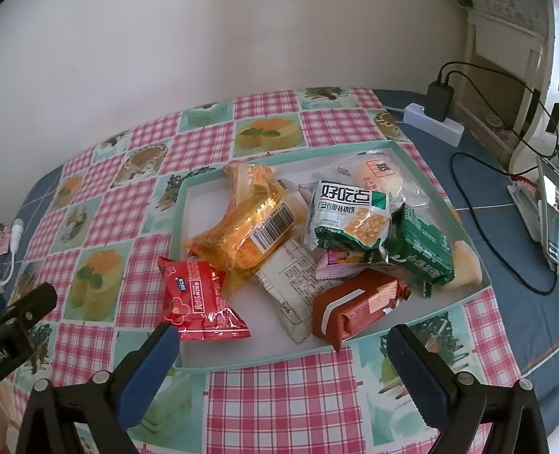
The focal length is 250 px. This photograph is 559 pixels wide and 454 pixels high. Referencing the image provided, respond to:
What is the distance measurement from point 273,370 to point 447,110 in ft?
1.52

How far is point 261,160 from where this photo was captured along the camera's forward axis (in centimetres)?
30.7

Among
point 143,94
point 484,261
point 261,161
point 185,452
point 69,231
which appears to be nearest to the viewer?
point 185,452

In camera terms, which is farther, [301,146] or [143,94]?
[143,94]

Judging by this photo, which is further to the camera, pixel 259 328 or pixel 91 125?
pixel 91 125

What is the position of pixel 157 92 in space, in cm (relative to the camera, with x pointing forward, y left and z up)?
(47.5, 28.3, 32.4)

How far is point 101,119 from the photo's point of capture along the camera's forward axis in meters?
0.49

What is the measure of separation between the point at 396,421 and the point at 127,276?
31.8 centimetres

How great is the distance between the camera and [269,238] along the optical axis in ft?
0.70

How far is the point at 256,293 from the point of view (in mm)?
224

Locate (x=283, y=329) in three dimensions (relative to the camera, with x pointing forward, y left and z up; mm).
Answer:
(200, -4, -87)

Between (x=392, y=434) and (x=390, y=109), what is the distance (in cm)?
50.9

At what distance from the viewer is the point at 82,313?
0.23m

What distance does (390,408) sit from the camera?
0.462ft

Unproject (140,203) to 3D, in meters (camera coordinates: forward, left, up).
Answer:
(0.342, 0.212, 0.040)

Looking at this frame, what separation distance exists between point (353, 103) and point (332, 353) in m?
0.45

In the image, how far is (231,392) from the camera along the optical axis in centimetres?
16.9

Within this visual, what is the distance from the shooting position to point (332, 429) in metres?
0.14

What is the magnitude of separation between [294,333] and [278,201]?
0.11m

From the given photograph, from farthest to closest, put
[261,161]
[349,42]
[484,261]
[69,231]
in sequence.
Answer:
[349,42] > [69,231] > [261,161] > [484,261]

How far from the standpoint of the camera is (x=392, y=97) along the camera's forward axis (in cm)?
46.4

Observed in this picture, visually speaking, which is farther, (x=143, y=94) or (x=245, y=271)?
(x=143, y=94)

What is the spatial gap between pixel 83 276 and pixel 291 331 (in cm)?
29.9
